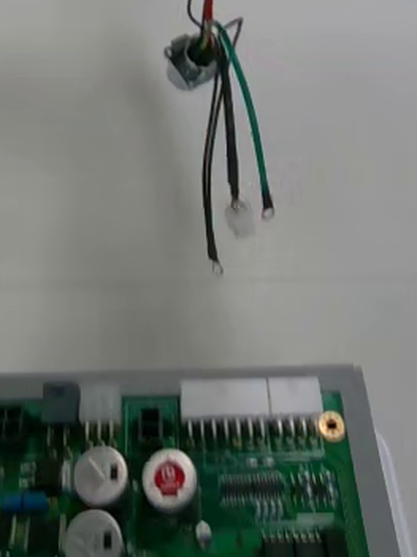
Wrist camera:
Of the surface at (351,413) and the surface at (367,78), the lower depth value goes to the surface at (351,413).
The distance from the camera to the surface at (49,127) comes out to 0.507 m.
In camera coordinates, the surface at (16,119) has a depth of 0.511 m.
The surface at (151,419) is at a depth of 0.226 m.
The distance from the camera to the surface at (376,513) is 0.222 m.
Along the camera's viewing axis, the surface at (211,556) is 0.213 m out.
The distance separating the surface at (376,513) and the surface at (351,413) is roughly 0.034 m.
